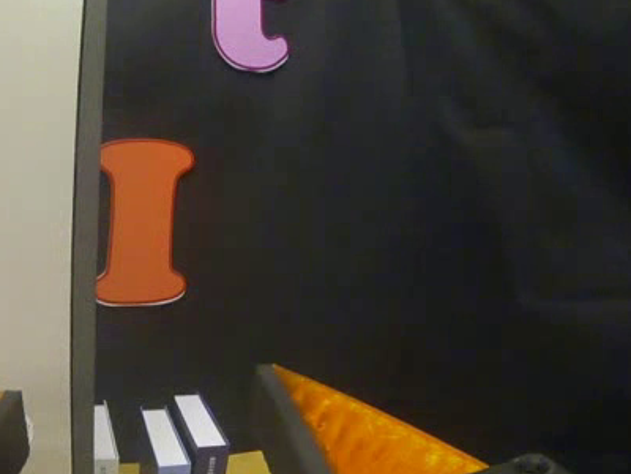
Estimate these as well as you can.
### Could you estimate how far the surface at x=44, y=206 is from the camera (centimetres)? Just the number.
36.6

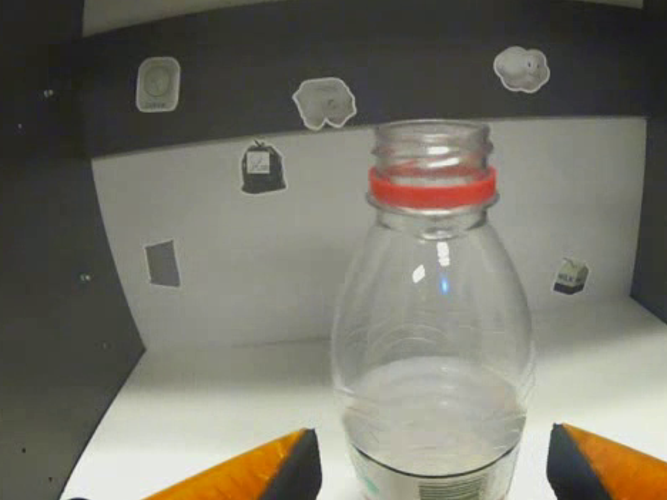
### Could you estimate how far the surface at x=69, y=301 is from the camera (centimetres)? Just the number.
29.9

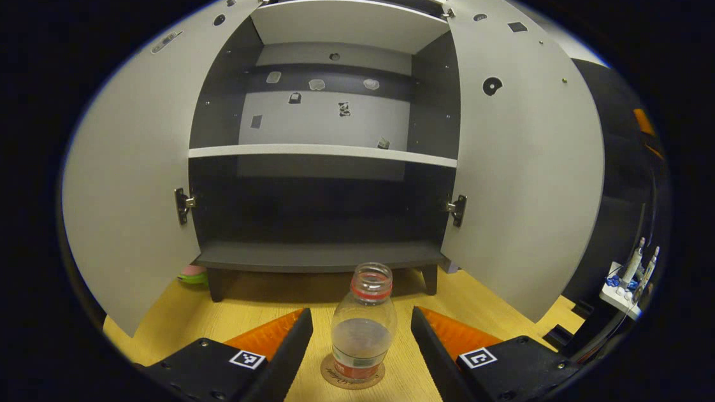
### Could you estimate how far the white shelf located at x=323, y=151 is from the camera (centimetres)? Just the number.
27.3

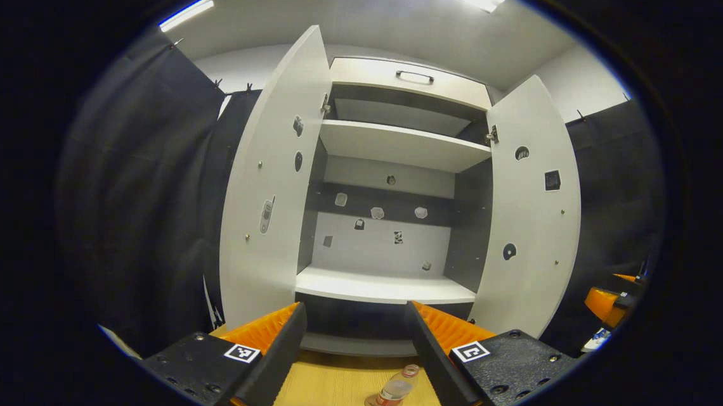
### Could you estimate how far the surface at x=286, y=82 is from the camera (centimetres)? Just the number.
23.2

